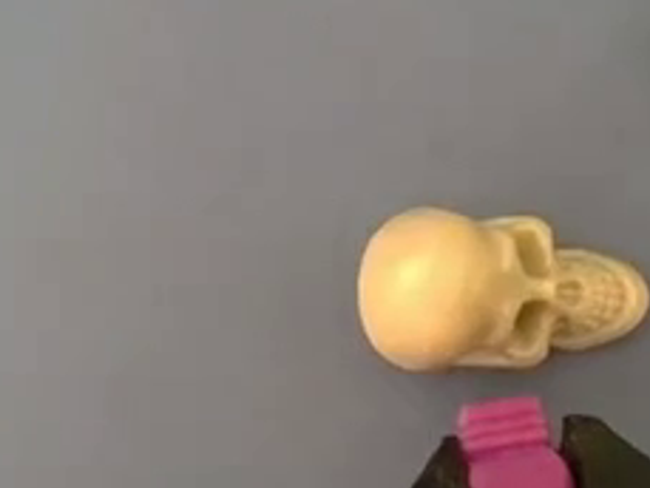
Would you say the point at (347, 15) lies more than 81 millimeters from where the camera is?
Yes.
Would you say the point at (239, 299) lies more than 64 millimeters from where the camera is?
Yes.
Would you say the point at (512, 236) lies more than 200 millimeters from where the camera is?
No.
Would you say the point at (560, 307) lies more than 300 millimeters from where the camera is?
No.
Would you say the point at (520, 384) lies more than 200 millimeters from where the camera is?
No.
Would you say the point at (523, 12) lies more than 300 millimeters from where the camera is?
No.
